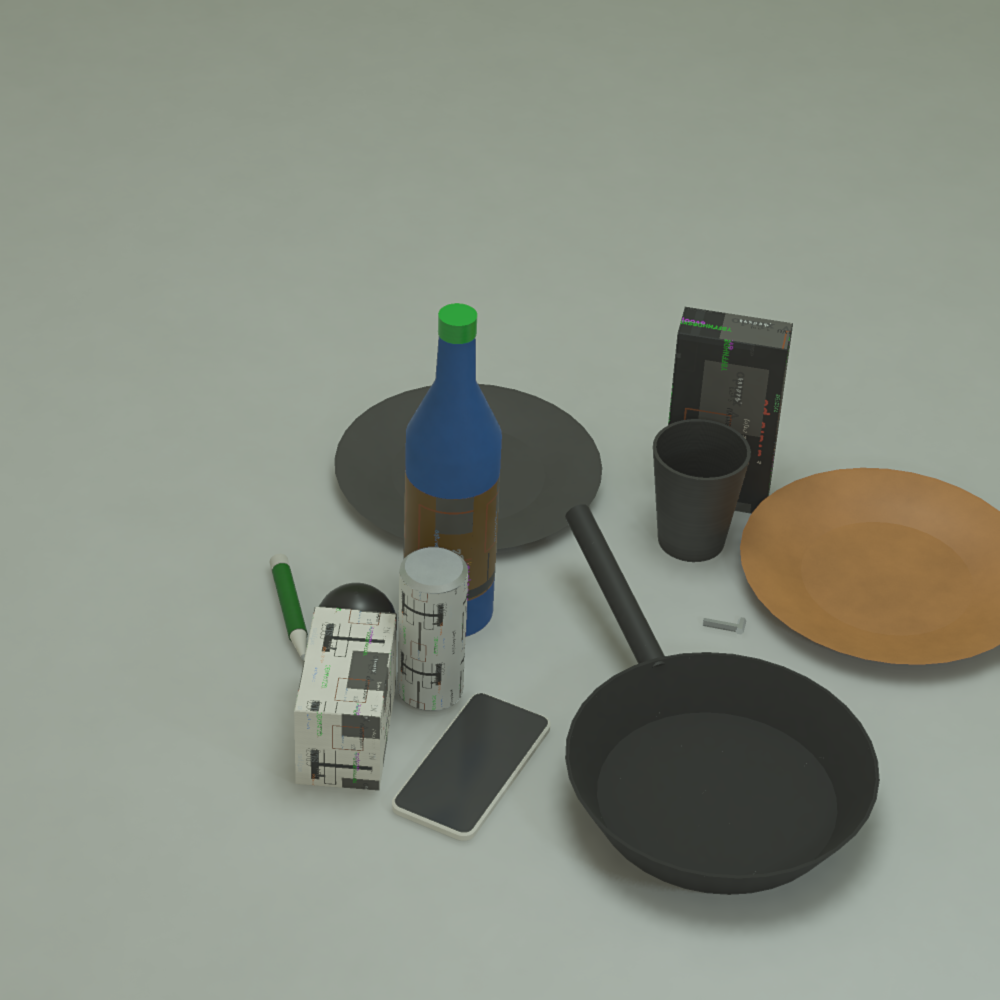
estimated depth of the can near (432, 628)	1.91 m.
estimated depth of the hex key near (726, 625)	2.05 m.
estimated depth of point (369, 415)	2.24 m.
estimated depth of the bottle near (456, 465)	1.92 m.
